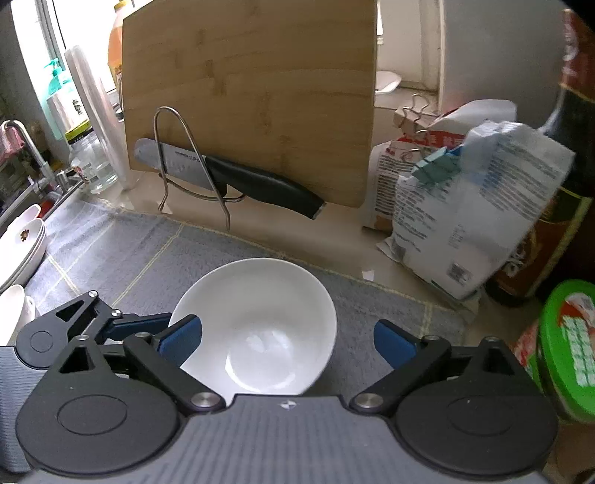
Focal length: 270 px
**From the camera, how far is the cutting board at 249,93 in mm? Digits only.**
219

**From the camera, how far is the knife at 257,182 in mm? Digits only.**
237

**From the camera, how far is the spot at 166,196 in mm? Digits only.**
356

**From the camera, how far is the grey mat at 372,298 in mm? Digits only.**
221

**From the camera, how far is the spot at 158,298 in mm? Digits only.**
257

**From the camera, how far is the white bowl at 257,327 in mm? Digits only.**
170

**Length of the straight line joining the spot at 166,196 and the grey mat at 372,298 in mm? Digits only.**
301

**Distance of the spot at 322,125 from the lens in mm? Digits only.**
204

